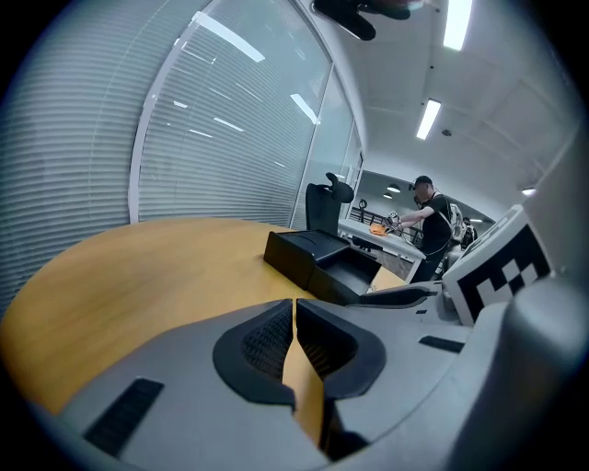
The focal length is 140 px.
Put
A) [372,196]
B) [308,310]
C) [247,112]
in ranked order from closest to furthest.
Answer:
[308,310] < [247,112] < [372,196]

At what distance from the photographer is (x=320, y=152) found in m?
1.246

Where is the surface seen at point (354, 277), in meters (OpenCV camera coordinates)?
(0.174, 0.122, 0.368)

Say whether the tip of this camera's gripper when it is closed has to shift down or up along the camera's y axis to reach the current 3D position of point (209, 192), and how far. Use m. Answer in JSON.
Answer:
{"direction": "up", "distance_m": 0.241}

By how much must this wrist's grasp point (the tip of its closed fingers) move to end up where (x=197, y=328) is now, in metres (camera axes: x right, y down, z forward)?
(-0.060, -0.002, -0.052)

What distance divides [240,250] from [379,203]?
4.699 m

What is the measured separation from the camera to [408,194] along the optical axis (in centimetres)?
344.3

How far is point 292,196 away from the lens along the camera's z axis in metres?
1.124

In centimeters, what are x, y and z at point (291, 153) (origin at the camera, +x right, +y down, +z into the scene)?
(-1.5, -58.2, 91.0)

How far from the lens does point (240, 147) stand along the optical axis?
0.589 m

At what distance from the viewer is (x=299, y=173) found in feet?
3.573

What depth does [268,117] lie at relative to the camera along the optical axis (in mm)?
628

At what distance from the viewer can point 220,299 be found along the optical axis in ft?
0.632

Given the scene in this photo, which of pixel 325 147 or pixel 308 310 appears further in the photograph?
pixel 325 147

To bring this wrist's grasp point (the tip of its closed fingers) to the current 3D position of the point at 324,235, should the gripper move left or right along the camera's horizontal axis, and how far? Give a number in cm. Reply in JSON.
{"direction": "right", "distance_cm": 9.9}

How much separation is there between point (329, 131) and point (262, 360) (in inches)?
67.23

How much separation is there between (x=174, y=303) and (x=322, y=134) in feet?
4.984

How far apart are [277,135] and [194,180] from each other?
556 millimetres

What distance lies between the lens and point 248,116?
1.764ft

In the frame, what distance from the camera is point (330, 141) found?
1352mm

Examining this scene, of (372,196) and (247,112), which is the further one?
(372,196)

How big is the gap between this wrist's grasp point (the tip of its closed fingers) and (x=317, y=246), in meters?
0.242

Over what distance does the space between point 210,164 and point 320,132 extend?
1.077m

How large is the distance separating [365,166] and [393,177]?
2.734ft

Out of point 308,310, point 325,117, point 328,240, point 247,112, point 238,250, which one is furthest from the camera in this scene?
point 325,117

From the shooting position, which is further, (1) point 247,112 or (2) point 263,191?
(2) point 263,191

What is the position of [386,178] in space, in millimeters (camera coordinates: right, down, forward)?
(2869, -1741, 3638)
